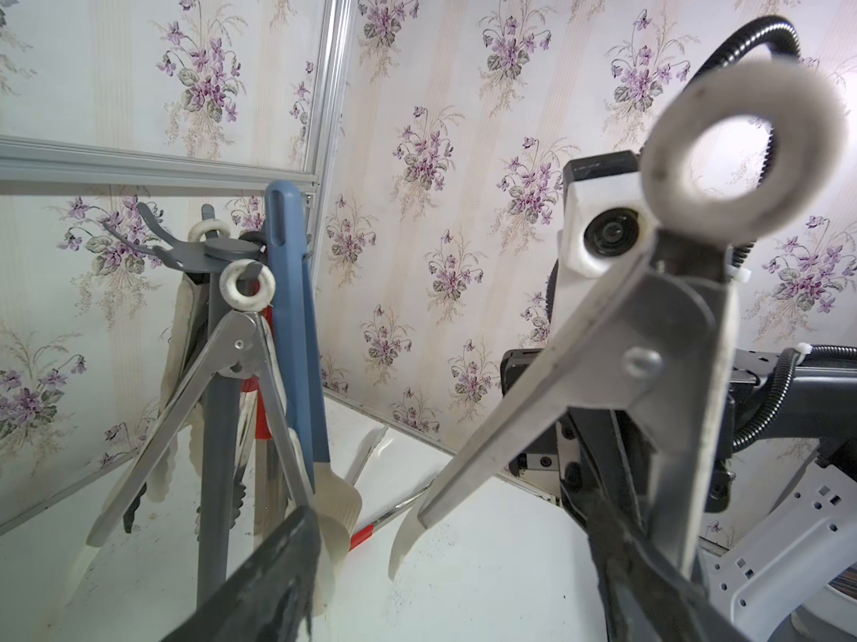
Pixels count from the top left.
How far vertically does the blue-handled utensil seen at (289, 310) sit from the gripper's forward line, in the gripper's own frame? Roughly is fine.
Up: 3 millimetres.
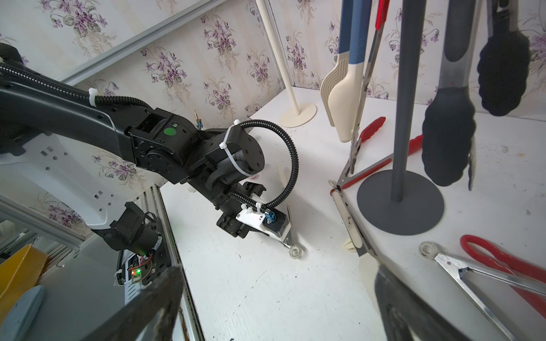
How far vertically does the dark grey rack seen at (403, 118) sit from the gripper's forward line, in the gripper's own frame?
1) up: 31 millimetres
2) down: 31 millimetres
1
